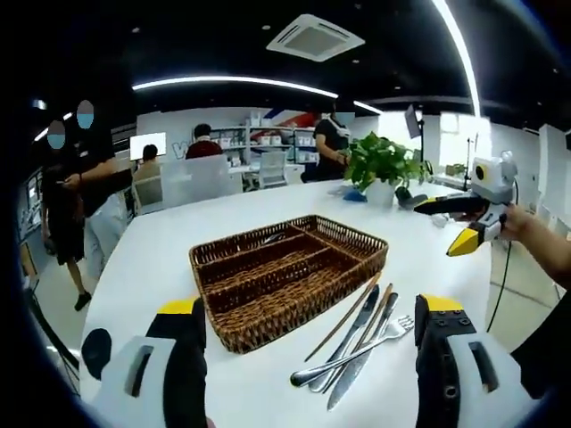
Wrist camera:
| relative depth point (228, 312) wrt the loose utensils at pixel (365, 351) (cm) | 6 |
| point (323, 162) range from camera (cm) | 166 |
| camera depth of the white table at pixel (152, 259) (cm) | 37 |
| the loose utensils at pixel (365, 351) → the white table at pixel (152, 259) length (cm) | 52 |
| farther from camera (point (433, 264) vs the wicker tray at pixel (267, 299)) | point (433, 264) |
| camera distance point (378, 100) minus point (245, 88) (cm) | 60 |
